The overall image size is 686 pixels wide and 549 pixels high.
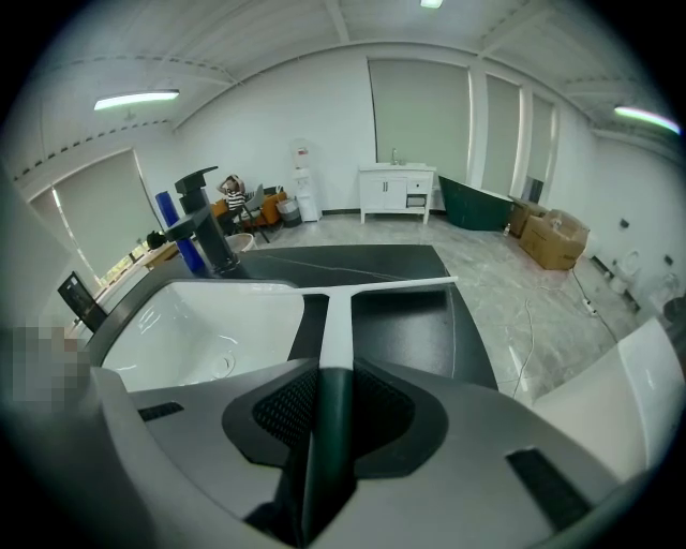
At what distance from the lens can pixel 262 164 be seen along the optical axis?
2.278 metres

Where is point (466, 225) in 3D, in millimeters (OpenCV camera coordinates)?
(1791, -755, 1891)

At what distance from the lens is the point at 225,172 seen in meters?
2.370

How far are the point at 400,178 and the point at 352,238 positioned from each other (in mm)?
1041

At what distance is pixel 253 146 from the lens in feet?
6.765

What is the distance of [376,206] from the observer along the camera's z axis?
2.118m

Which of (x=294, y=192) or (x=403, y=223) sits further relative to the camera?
(x=294, y=192)

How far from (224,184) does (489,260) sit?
366.7cm

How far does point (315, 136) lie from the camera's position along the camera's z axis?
1.938 m

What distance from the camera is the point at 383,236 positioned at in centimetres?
177.0

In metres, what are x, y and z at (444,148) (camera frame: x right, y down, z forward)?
(1.543, -1.940, 1.769)

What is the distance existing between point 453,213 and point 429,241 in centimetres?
94.3

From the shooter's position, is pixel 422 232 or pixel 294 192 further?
pixel 294 192

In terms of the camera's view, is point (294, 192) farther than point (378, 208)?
Yes

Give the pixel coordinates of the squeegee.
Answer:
(336, 320)

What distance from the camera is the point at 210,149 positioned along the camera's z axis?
2.056 m

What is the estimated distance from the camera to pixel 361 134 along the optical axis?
1853 millimetres

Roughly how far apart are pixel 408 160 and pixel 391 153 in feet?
0.908
